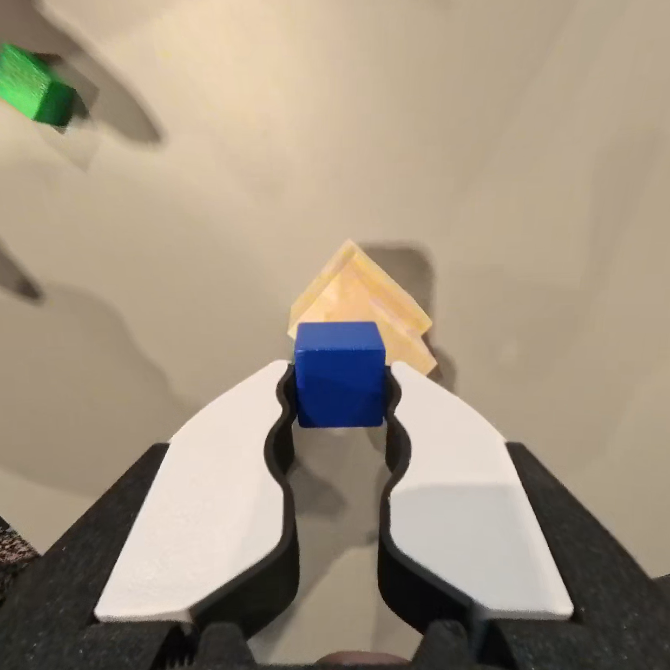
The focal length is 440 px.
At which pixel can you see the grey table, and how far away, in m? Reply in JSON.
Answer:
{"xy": [500, 100], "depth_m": 0.233}

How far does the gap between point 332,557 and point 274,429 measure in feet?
0.894

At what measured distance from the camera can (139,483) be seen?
0.081 meters

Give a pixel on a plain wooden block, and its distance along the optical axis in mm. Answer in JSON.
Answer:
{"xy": [365, 291], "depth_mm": 207}

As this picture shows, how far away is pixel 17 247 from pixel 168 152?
0.096 meters

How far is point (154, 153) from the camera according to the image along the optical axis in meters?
0.233

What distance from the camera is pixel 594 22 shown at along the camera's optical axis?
0.738 feet

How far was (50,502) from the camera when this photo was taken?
0.293m

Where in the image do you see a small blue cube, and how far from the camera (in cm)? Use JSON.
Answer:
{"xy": [340, 375], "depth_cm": 12.2}

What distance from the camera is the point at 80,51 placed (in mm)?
220

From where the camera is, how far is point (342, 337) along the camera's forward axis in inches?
5.03

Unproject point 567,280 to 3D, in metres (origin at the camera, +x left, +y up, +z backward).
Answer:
(-0.137, 0.028, -0.262)

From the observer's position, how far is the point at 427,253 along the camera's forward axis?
0.254m

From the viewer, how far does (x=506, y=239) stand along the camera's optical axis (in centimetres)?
25.3

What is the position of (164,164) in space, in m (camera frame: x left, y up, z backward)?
(0.085, 0.081, -0.235)
